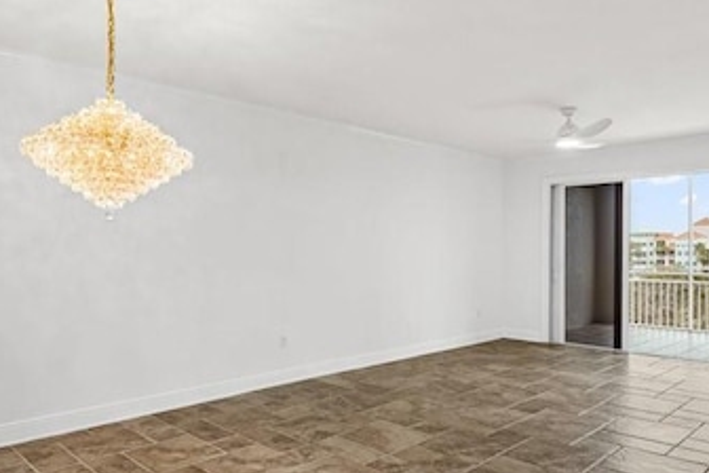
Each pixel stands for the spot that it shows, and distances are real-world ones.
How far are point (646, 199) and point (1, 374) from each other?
8464mm

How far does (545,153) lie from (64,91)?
18.9ft

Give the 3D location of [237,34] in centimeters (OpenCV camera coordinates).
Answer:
(-70, -119, 338)

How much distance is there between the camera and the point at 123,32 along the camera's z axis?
3.35 metres

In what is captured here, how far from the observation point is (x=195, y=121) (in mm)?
4636

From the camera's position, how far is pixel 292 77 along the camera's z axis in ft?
13.9

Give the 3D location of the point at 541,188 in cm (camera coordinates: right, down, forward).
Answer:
(243, -62, 768)

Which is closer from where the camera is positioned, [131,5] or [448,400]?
[131,5]

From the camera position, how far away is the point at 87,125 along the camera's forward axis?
8.72 ft

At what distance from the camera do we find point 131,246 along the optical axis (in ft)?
13.8

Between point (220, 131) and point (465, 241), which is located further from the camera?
point (465, 241)

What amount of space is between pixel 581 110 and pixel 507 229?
9.56 ft

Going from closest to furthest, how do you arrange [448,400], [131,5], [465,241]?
[131,5], [448,400], [465,241]

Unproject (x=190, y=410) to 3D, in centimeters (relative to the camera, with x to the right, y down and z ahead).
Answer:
(-129, 137, 440)

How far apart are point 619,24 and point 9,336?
4.16 m

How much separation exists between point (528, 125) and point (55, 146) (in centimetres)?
457

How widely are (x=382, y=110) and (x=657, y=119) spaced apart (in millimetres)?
2638

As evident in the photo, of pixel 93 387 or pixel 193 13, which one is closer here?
pixel 193 13

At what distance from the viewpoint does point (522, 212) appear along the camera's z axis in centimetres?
785

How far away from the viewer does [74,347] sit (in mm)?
3887

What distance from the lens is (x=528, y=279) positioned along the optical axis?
25.4 feet

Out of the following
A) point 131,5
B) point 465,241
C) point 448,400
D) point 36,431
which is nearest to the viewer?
point 131,5

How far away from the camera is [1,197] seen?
3.57m
